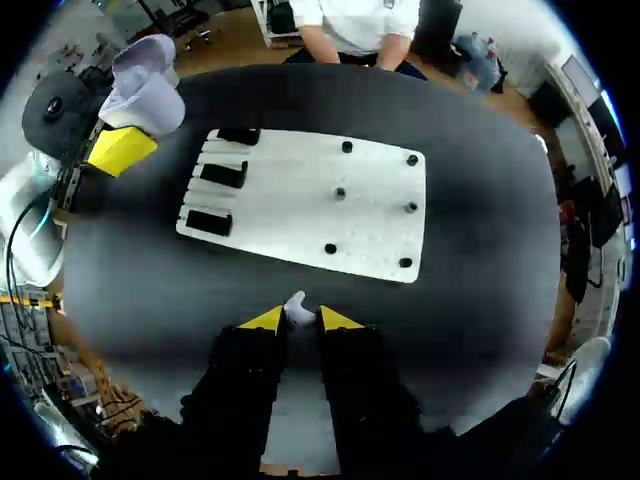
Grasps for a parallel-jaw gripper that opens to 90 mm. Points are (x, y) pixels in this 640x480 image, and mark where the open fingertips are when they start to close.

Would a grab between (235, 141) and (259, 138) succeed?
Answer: No

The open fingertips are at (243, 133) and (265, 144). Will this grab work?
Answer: No

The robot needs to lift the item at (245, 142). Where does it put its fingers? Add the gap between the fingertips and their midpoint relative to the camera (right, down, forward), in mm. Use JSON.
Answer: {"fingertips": [[211, 145], [273, 132]], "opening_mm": 88, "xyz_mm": [-87, -123, 246]}

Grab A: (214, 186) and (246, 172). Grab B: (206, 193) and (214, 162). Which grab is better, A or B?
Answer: B

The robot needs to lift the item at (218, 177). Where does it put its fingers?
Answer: [[220, 194], [231, 162]]

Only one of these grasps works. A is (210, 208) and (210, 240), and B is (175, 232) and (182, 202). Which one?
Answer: A

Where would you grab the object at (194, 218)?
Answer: [[209, 243], [216, 207]]

